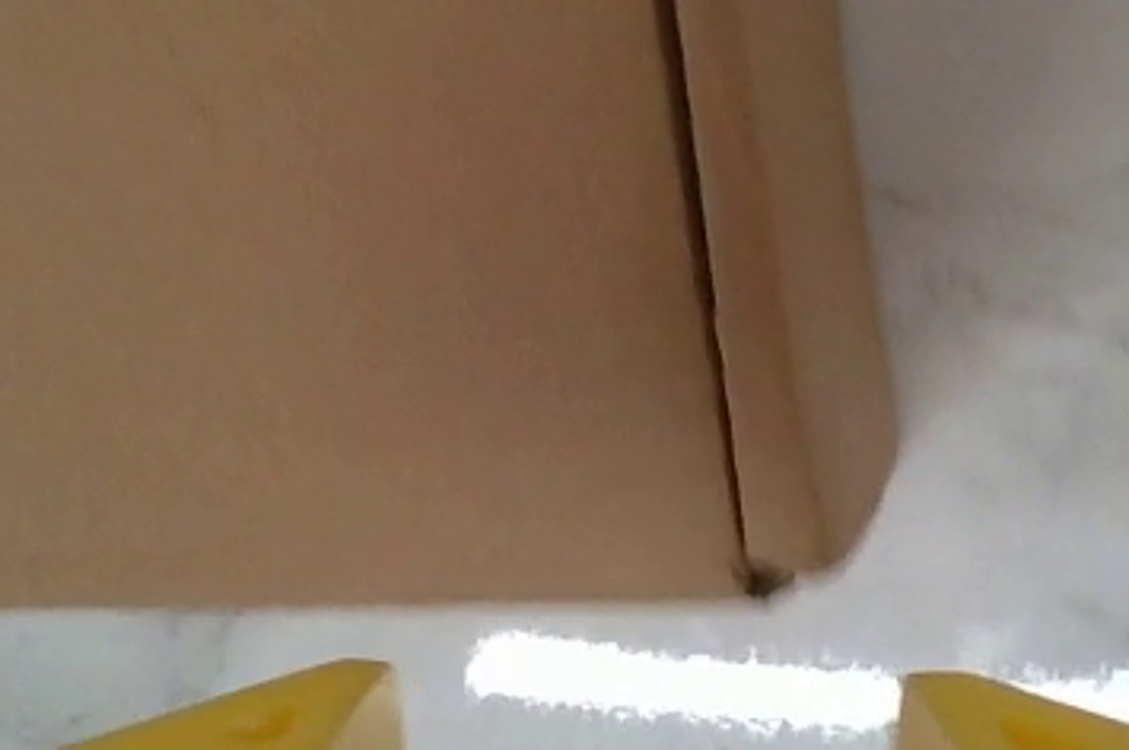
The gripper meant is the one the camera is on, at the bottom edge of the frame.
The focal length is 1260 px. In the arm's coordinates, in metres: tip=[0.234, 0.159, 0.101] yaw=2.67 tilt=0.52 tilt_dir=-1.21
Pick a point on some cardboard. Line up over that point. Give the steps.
Cardboard: at (243, 147)
Going straight down, the gripper lands at: (803, 563)
Error right in the picture ≈ -0.069 m
Error up in the picture ≈ 0.042 m
Picture right, in the arm's axes = (cos(yaw), sin(yaw)) = (cos(2.67), sin(2.67)) = (-0.891, 0.454)
Picture up, in the arm's axes = (-sin(yaw), cos(yaw)) = (-0.454, -0.891)
Move = error right · picture right + error up · picture up = -0.069 · (-0.891, 0.454) + 0.042 · (-0.454, -0.891) = (0.042, -0.069) m
Goal = tip + move = (0.234, 0.159) + (0.042, -0.069) = (0.276, 0.090) m
Distance to move = √(0.042² + (-0.069)²) = 0.081 m
Lined up to begin with (within 0.02 m)? 0.081 ≥ 0.02, so no
